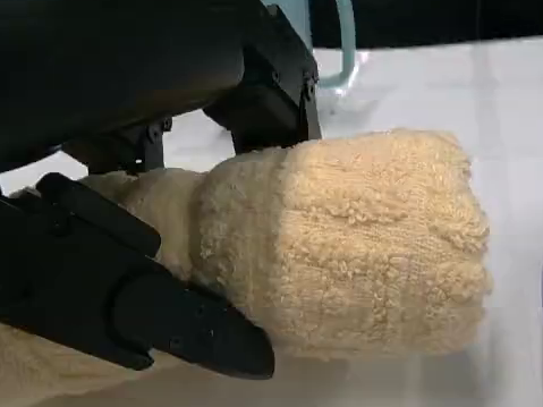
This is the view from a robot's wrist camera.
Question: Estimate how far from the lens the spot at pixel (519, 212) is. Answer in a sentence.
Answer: Looking through the camera, the spot at pixel (519, 212) is about 18.6 cm away.

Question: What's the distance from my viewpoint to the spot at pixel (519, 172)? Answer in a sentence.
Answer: The range from the camera to the spot at pixel (519, 172) is 20.8 cm.

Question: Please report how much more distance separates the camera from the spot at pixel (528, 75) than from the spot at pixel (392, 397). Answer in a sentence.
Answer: The offset in depth of the spot at pixel (528, 75) relative to the spot at pixel (392, 397) is 16.3 cm.

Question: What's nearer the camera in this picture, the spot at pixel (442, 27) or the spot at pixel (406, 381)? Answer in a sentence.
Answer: Looking at the spot at pixel (442, 27) and the spot at pixel (406, 381), what sits nearer the lens is the spot at pixel (406, 381).

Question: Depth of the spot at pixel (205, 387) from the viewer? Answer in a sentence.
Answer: The camera is separated from the spot at pixel (205, 387) by 14.4 cm.

